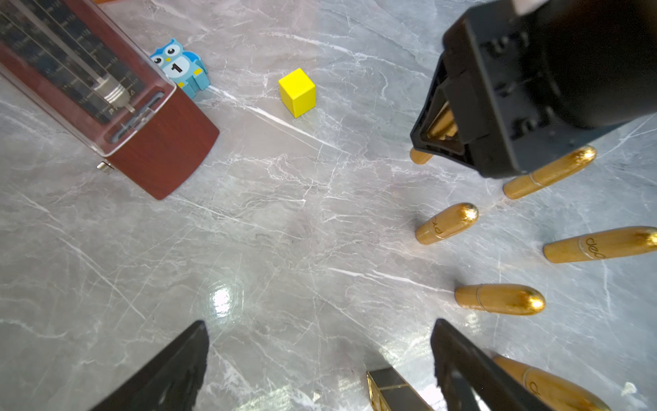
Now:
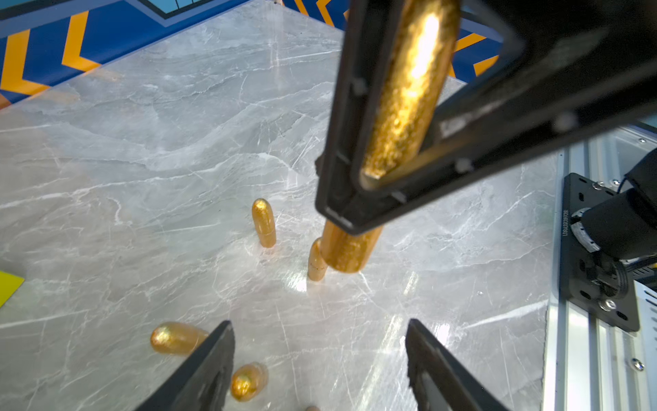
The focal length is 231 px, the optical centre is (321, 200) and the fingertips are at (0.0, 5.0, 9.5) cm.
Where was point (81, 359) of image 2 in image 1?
[339, 185]
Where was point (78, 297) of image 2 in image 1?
[345, 139]
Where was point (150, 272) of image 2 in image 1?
[399, 153]
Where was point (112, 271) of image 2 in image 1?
[371, 134]
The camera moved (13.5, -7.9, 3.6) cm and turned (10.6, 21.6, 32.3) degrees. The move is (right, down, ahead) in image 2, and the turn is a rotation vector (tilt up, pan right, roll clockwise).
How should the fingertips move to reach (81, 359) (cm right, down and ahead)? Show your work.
Match in image 1: (339, 185)
Lens distortion: small
Corrected for the turn = (339, 185) rotated by (-10.6, -21.6, -32.3) degrees = (255, 244)
Shift in x = 255 - 81 = 174 px
Pixels from centre = 255 - 321 = -66 px
Depth = (focal length * move right - pixels from centre * move ahead) / shift = (231 * 13.5 - (-66) * 3.6) / 174 = (3118.5 - (-237.6)) / 174 = 3356.1 / 174 = 19.3 cm
Right of the camera ≈ -20.1 cm
Down from the camera ≈ 12.5 cm
Offset = (right, down, depth) - fingertips = (-20.1, 12.5, 19.3) - (0.0, 5.0, 9.5) = (-20.1, 7.5, 9.8) cm
Between the fingers? no
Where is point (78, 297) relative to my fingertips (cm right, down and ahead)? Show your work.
Match in image 1: (345, 139)
Lens distortion: small
Corrected for the turn = (345, 139) rotated by (-10.6, -21.6, -32.3) degrees = (235, 201)
Shift in x = 235 - 78 = 157 px
Pixels from centre = 235 - 321 = -86 px
Depth = (focal length * move right - pixels from centre * move ahead) / shift = (231 * 13.5 - (-86) * 3.6) / 157 = (3118.5 - (-309.6)) / 157 = 3428.1 / 157 = 21.8 cm
Right of the camera ≈ -23.0 cm
Down from the camera ≈ 8.6 cm
Offset = (right, down, depth) - fingertips = (-23.0, 8.6, 21.8) - (0.0, 5.0, 9.5) = (-23.0, 3.6, 12.3) cm
Between the fingers? no
